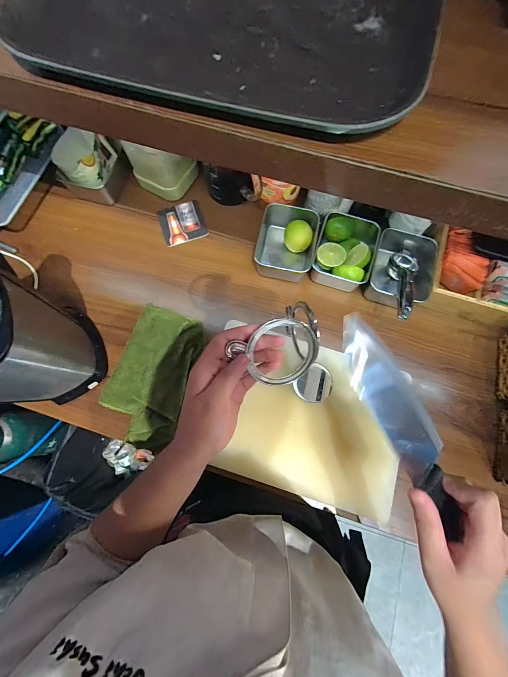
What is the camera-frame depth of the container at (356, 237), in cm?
53.1
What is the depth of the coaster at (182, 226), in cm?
57.2
